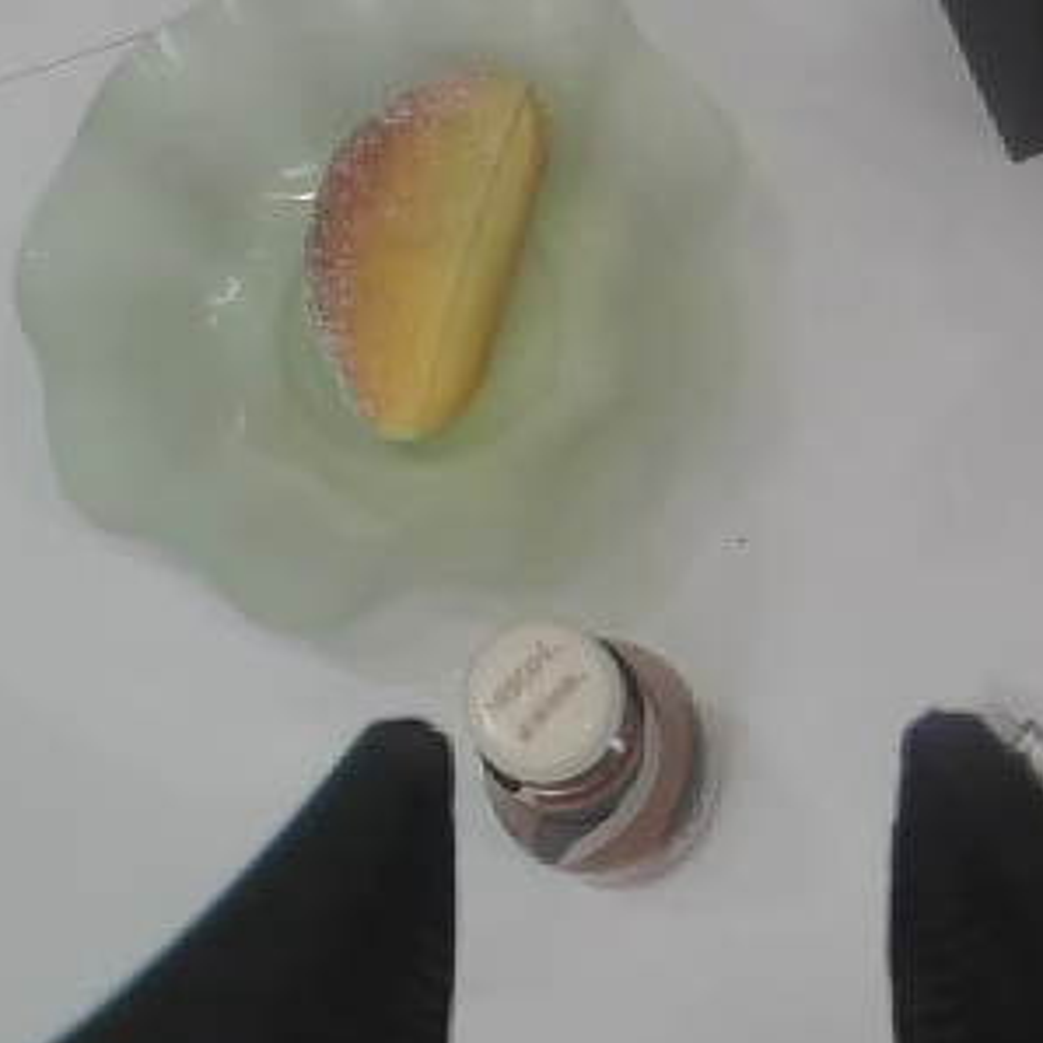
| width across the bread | 63 millimetres |
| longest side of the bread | 105 millimetres |
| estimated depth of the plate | 527 millimetres |
